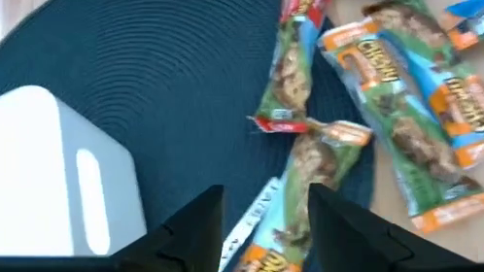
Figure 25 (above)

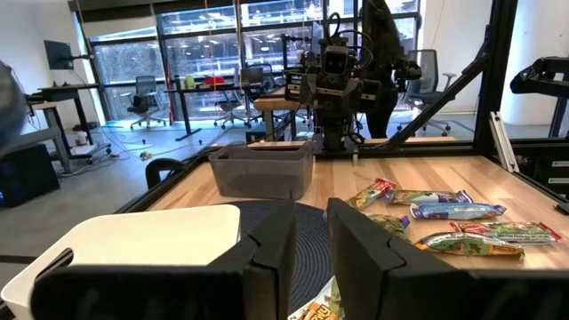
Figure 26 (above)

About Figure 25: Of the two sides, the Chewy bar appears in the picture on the right.
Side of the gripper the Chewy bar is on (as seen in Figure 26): right
